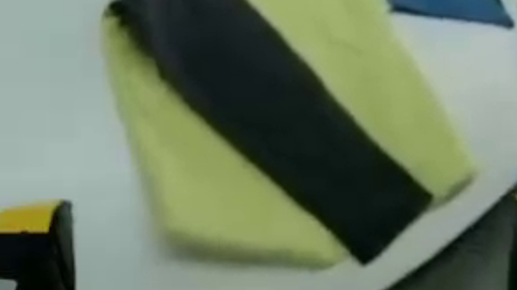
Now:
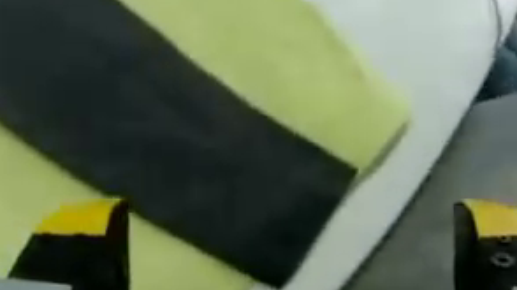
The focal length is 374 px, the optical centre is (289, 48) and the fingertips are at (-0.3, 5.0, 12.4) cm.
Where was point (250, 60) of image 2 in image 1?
[373, 106]
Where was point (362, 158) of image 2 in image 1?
[439, 189]
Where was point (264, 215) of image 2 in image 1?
[363, 210]
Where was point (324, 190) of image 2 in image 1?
[408, 204]
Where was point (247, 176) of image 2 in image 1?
[356, 181]
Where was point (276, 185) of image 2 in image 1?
[375, 192]
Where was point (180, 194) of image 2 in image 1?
[310, 180]
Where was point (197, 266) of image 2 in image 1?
[315, 232]
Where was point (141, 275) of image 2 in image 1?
[277, 228]
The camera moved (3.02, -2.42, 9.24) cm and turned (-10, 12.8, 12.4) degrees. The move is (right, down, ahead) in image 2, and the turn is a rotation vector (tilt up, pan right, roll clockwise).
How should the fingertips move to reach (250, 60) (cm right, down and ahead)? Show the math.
In image 1: (373, 106)
Lens distortion: too large to triangulate
Depth ≈ 24.7 cm
Right of the camera = (x − centre x) × depth ÷ focal length = (250 − 289) × 24.7 ÷ 374 = -2.6 cm
Down from the camera = (y − centre y) × depth ÷ focal length = (60 − 48) × 24.7 ÷ 374 = 0.8 cm
From the fingertips = (right, down, depth) − fingertips = (-2.6, 0.8, 24.7) − (-0.3, 5.0, 12.4) = (-2.3, -4.2, 12.3) cm
Between the fingers? no
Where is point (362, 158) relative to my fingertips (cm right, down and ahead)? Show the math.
In image 1: (439, 189)
Lens distortion: too large to triangulate
Depth ≈ 22.7 cm
Right of the camera ≈ 4.6 cm
Down from the camera ≈ 6.9 cm
From the fingertips = (right, down, depth) − fingertips = (4.6, 6.9, 22.7) − (-0.3, 5.0, 12.4) = (4.9, 1.9, 10.3) cm
Between the fingers? no
